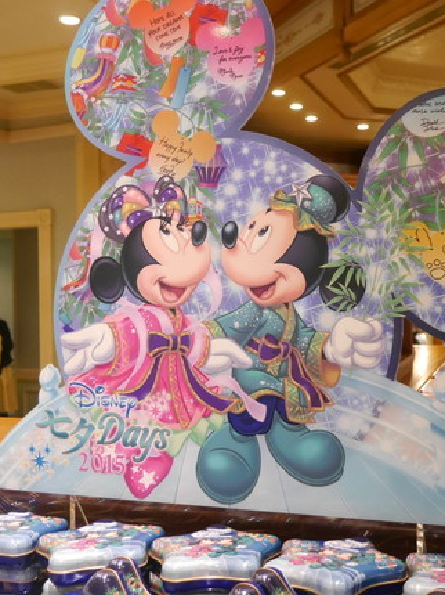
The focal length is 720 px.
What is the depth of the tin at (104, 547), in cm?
100.8
